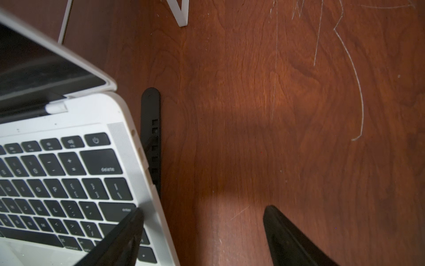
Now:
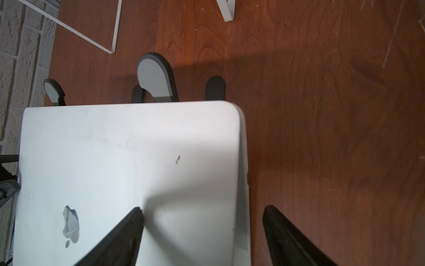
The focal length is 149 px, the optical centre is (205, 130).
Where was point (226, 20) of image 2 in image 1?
[180, 25]
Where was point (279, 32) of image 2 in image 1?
[229, 37]
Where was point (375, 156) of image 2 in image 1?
[318, 142]
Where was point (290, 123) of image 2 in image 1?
[244, 119]
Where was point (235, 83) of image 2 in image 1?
[190, 83]
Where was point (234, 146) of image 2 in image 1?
moved
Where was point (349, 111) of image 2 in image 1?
[293, 104]
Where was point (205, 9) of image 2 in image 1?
[160, 16]
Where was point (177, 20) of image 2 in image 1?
[132, 25]
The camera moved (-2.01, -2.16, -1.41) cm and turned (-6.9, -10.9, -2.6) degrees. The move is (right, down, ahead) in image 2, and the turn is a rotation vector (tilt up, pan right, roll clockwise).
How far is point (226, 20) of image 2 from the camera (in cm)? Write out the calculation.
Match in image 1: (180, 25)
Lens distortion: small, but non-square pixels can throw off triangulation
Estimated depth ≈ 22.0 cm
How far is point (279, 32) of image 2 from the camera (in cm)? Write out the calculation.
Match in image 1: (229, 37)
Lens distortion: small, but non-square pixels can throw off triangulation
Estimated depth ≈ 18.9 cm
